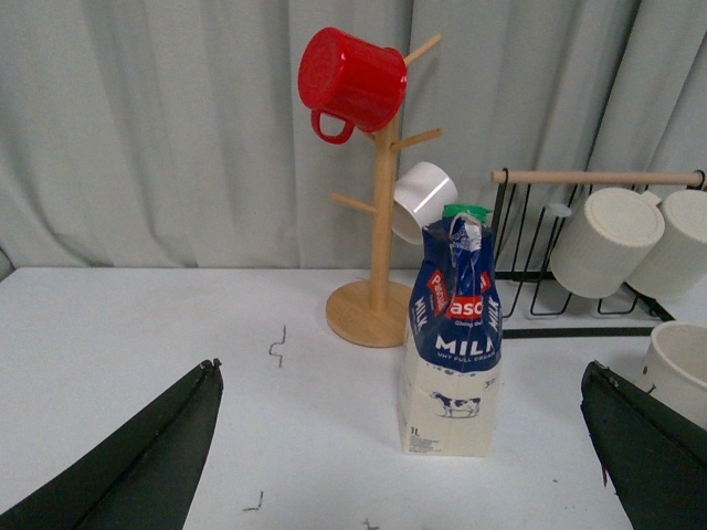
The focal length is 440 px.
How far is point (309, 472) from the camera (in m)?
0.360
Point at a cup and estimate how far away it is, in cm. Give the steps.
Location: (351, 80)
Opposite edges: (298, 73), (398, 109)
Apparent span = sqrt((398 - 298)^2 + (109 - 73)^2) = 106 px
True span: about 9.0 cm
Depth = focal length * true span / apparent span = 440 * 9.0 / 106 = 37.4 cm
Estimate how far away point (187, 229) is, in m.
0.573
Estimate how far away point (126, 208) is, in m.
0.549
